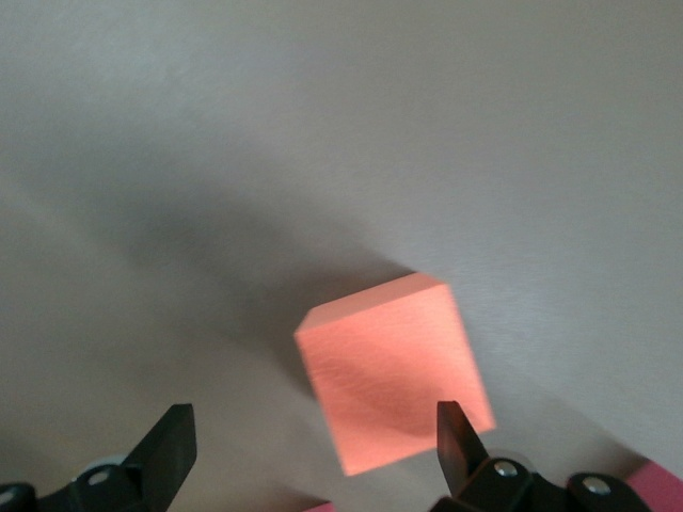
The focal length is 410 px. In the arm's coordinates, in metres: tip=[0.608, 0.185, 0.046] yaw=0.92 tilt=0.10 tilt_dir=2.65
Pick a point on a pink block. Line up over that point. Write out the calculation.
Pink block: at (660, 490)
Where the gripper would land: (323, 371)
Gap right in the picture ≈ 0.166 m
Gap up in the picture ≈ -0.058 m
Picture right, in the arm's axes = (cos(yaw), sin(yaw)) = (cos(0.92), sin(0.92)) = (0.606, 0.796)
Picture up, in the arm's axes = (-sin(yaw), cos(yaw)) = (-0.796, 0.606)
Move = gap right * picture right + gap up * picture up = 0.166 * (0.606, 0.796) + (-0.058) * (-0.796, 0.606) = (0.147, 0.097) m
Goal = tip + move = (0.608, 0.185) + (0.147, 0.097) = (0.755, 0.282) m
Length of the move = sqrt(0.147^2 + 0.097^2) = 0.176 m
Lined up to begin with (within 0.02 m)? 0.176 >= 0.02, so no
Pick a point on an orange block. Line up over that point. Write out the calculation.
Orange block: at (385, 349)
Where the gripper would land: (323, 371)
Gap right in the picture ≈ 0.026 m
Gap up in the picture ≈ 0.027 m
Picture right, in the arm's axes = (cos(yaw), sin(yaw)) = (cos(0.92), sin(0.92)) = (0.606, 0.796)
Picture up, in the arm's axes = (-sin(yaw), cos(yaw)) = (-0.796, 0.606)
Move = gap right * picture right + gap up * picture up = 0.026 * (0.606, 0.796) + 0.027 * (-0.796, 0.606) = (-0.006, 0.037) m
Goal = tip + move = (0.608, 0.185) + (-0.006, 0.037) = (0.602, 0.222) m
Length of the move = sqrt((-0.006)^2 + 0.037^2) = 0.037 m
Lined up to begin with (within 0.02 m)? 0.037 >= 0.02, so no
